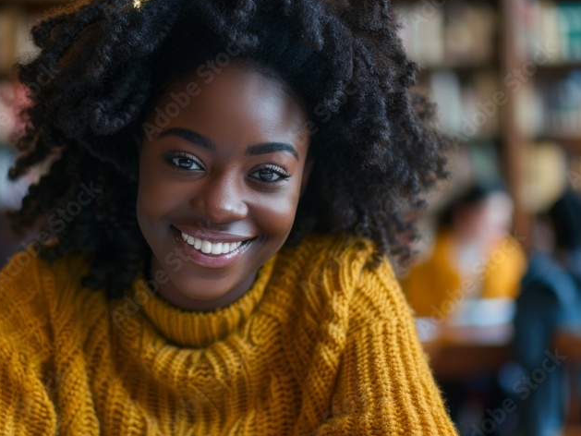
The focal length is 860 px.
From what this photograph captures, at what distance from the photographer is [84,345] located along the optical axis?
122 centimetres

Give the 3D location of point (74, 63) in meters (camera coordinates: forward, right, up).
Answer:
(1.13, -0.29, 0.21)

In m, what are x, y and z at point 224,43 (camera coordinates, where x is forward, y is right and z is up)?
(1.10, -0.08, 0.22)

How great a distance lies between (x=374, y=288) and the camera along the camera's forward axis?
1193 mm

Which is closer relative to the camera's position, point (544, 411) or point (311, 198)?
point (311, 198)

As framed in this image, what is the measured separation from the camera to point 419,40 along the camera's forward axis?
4.93 meters

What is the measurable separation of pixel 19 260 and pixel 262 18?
51cm

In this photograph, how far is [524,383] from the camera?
124 inches

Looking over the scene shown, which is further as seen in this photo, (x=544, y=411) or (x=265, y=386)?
(x=544, y=411)

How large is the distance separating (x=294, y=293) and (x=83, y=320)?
31 cm

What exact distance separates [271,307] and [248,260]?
0.31 ft

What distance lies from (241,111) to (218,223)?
0.15 m

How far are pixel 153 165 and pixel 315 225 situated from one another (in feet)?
0.96

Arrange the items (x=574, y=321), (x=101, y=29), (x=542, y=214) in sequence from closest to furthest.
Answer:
(x=101, y=29)
(x=574, y=321)
(x=542, y=214)

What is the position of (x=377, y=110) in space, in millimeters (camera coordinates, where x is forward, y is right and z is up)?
(1159, 116, 144)

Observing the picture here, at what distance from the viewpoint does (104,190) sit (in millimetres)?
1245

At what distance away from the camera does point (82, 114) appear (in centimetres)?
111

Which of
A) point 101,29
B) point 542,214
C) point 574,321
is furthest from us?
point 542,214

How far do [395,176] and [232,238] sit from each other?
271mm

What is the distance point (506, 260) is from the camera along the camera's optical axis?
13.1 ft

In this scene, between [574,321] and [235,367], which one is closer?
[235,367]

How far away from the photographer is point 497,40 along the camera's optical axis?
4.92 meters

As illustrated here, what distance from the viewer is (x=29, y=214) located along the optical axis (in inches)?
51.6
